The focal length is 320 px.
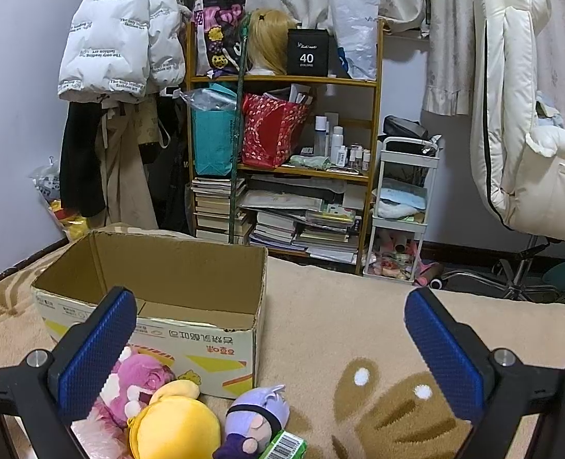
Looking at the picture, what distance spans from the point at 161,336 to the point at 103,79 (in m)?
0.826

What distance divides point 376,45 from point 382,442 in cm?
104.9

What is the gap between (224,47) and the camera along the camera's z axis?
3.244 ft

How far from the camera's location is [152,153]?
3.931 feet

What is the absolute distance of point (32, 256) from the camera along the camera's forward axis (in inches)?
42.95

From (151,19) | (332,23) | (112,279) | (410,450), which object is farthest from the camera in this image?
(332,23)

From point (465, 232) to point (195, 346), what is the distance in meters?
1.375

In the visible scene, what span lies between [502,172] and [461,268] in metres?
0.772

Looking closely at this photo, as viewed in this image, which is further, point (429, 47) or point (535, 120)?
point (429, 47)

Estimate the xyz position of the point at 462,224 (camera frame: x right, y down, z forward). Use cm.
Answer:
(81.2, -0.6, 128.2)

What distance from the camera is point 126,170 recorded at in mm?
1122

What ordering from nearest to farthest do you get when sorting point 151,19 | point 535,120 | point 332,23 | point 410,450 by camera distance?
point 410,450 < point 535,120 < point 151,19 < point 332,23

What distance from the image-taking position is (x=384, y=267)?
1.187 meters

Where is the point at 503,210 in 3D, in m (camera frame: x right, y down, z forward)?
(0.554, -0.032, 0.660)

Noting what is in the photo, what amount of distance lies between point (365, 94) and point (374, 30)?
0.327 m

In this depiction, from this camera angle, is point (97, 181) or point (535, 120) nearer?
point (535, 120)

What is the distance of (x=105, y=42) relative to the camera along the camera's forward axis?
2.386 feet

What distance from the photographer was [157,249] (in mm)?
389

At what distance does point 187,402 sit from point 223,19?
1118 millimetres

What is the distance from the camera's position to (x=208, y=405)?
29.8cm

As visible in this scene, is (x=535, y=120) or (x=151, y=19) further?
(x=151, y=19)

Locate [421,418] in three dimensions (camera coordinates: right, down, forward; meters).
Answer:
(0.149, 0.206, 0.276)

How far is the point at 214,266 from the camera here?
0.394 metres
